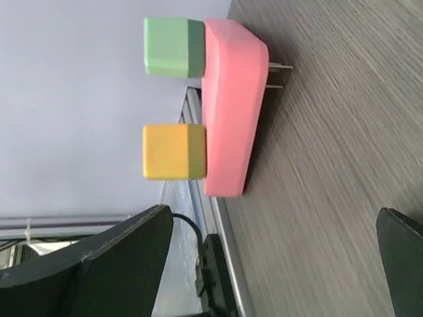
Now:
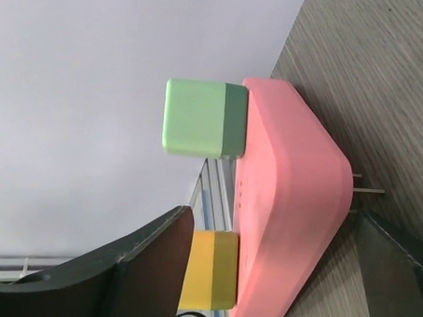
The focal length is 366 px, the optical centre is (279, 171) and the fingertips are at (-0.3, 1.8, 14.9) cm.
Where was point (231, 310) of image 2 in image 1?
[203, 179]
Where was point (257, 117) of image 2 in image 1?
[211, 39]
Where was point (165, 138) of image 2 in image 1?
[146, 60]
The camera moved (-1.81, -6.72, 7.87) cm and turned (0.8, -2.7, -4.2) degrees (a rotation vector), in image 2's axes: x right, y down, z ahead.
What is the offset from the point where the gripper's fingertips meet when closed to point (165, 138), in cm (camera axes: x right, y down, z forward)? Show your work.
Same point in image 1: (146, 60)
Lens distortion: small
Corrected for the turn = (146, 60) rotated by (-0.8, 2.7, 4.2) degrees = (174, 59)
Shift in y = 59 - 138 = -79 px
Pixels from centre = 59 - 171 = -112 px
Depth = (focal length * move down - pixels from centre * move ahead) / shift = (366 * (-6.72) - (-112) * 7.87) / (-79) = (-2459.52 - (-881.44)) / (-79) = -1578.08 / (-79) = 20.0 cm
Right of the camera = (x - centre x) * depth / focal length = (165 - 279) * 20.0 / 366 = -6.2 cm
Down from the camera = (y - centre y) * depth / focal length = (138 - 171) * 20.0 / 366 = -1.8 cm
From the fingertips = (right, down, depth) - fingertips = (-6.2, -1.8, 20.0) - (-0.3, 1.8, 14.9) = (-5.9, -3.6, 5.1) cm
Would the fingertips close on that exact spot? no
